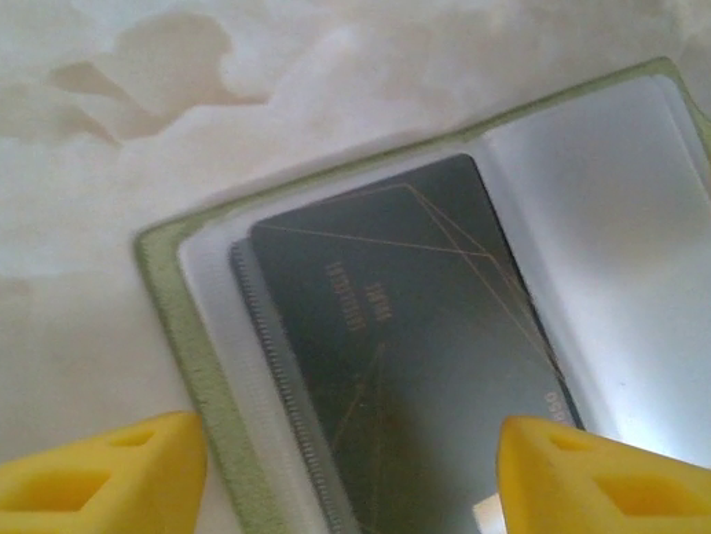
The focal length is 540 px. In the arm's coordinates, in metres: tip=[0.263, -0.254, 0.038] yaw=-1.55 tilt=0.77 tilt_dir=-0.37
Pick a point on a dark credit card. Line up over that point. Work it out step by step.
Dark credit card: pixel (398, 350)
Going straight down, the gripper lands at: (312, 430)
Error right in the picture: about 0.019 m
Error up in the picture: about 0.018 m
Picture right, in the arm's axes = (cos(yaw), sin(yaw)) = (cos(-1.55), sin(-1.55)) = (0.021, -1.000)
Picture up, in the arm's axes = (-sin(yaw), cos(yaw)) = (1.000, 0.021)
Move = error right * picture right + error up * picture up = 0.019 * (0.021, -1.000) + 0.018 * (1.000, 0.021) = (0.018, -0.019) m
Target = tip + move = (0.263, -0.254) + (0.018, -0.019) = (0.281, -0.273) m
Length of the move = sqrt(0.018^2 + (-0.019)^2) = 0.026 m
Lined up already (within 0.02 m)? 0.026 >= 0.02, so no
